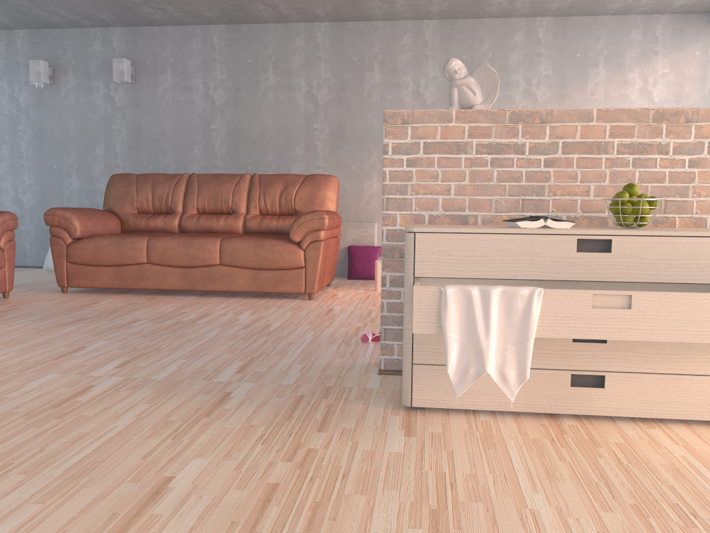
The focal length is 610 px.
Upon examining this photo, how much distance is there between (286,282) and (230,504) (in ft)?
10.2

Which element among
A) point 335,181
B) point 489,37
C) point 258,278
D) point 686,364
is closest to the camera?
point 686,364

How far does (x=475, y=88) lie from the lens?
7.93ft

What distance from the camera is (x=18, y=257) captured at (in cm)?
658

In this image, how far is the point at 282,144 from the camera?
20.2ft

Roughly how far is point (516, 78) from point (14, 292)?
4.73 meters

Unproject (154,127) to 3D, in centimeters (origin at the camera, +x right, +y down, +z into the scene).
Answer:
(-204, -142, 628)

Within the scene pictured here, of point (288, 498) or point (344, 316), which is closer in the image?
point (288, 498)

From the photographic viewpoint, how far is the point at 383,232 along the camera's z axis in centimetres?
245

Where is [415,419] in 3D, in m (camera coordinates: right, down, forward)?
(0.19, 0.49, 1.97)

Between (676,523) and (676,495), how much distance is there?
0.49 feet

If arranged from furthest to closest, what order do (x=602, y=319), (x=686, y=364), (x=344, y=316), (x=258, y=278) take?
(x=258, y=278), (x=344, y=316), (x=686, y=364), (x=602, y=319)

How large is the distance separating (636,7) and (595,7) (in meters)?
0.36

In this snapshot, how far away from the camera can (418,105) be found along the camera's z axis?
5956 millimetres

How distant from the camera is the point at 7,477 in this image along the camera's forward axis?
152 centimetres

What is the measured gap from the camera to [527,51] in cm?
580

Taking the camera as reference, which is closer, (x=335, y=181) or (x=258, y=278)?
(x=258, y=278)

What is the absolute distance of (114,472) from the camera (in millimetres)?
1554

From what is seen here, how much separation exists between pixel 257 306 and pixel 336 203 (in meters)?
1.37

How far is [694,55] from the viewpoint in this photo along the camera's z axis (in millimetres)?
5635

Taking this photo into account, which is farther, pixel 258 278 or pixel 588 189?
pixel 258 278

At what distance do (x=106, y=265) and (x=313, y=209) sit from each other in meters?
1.66

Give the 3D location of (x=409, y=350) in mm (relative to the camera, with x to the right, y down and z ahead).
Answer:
(179, 277, 2024)
